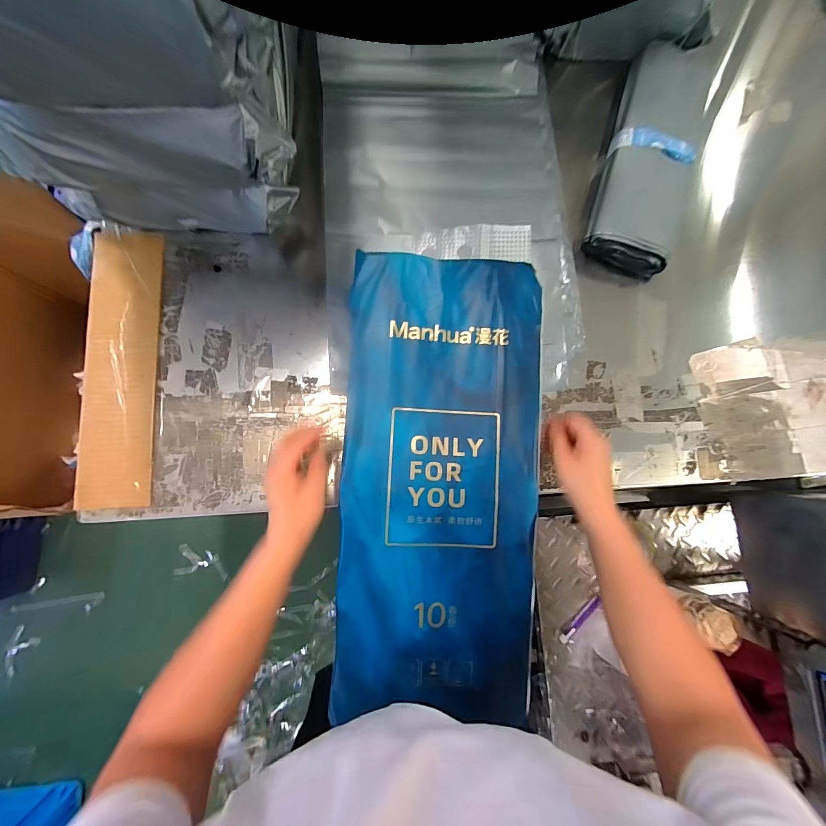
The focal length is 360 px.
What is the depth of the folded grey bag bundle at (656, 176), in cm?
57.6
